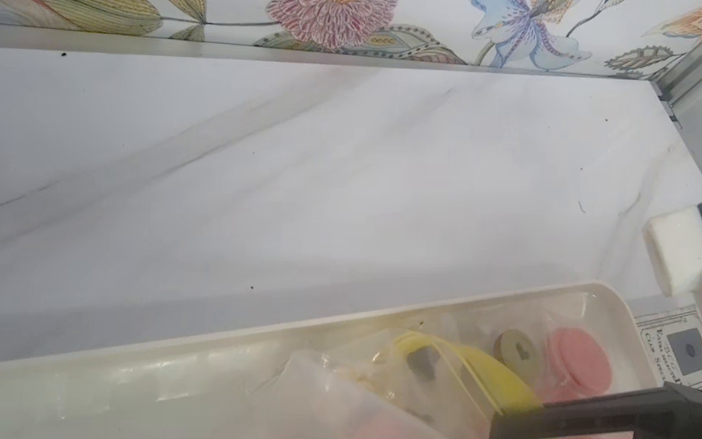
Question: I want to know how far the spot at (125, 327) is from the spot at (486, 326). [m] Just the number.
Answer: 0.19

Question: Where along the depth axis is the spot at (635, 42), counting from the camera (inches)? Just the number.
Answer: 19

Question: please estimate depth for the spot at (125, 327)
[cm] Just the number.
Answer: 26

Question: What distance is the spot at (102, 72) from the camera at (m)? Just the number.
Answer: 0.32

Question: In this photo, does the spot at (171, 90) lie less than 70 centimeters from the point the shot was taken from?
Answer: Yes

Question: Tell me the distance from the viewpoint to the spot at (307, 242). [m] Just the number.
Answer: 0.31

